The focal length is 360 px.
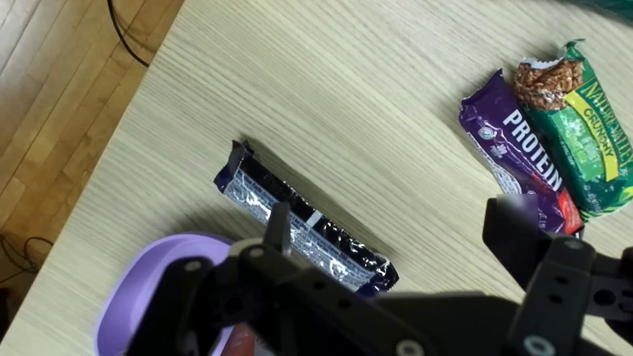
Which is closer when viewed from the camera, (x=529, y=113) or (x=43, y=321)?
(x=529, y=113)

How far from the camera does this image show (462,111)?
0.24 m

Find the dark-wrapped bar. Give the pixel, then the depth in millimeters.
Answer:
(312, 228), 272 millimeters

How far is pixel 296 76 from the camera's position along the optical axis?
265 millimetres

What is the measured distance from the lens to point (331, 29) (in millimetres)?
255

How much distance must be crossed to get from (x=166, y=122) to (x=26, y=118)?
3.707ft

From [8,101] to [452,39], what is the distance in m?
1.34

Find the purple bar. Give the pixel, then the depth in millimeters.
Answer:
(514, 153), 235 millimeters

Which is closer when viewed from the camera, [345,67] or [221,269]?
[221,269]

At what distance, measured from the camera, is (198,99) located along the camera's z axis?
0.28 meters

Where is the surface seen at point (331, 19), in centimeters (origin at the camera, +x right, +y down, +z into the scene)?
(0.8, -10.8, 25.3)

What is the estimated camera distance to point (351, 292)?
0.09m

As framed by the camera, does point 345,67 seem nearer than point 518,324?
No

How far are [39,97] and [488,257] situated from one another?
4.212ft

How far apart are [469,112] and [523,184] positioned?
65 mm

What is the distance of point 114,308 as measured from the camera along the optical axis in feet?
1.00

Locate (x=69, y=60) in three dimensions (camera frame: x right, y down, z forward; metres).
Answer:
(-0.718, -0.326, 1.037)

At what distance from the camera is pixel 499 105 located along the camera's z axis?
23.6cm

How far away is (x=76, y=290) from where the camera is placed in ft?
1.09
